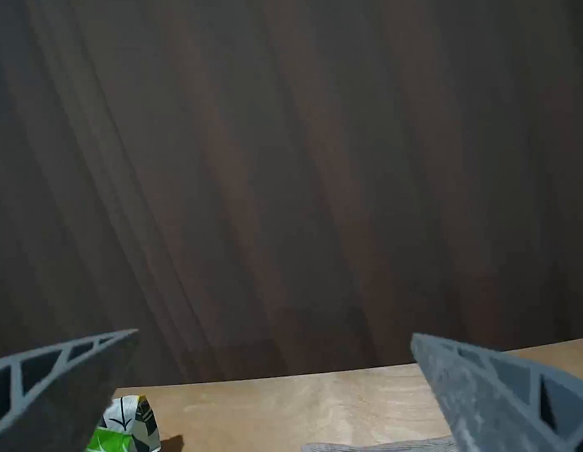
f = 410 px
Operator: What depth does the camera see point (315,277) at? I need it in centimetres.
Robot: 101.0 centimetres
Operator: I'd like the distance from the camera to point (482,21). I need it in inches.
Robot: 27.7 inches
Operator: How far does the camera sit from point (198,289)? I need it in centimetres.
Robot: 112.7 centimetres
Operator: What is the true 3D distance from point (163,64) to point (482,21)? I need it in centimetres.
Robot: 69.3 centimetres
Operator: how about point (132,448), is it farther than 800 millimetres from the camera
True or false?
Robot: false
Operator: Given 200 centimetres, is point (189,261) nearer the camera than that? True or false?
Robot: true
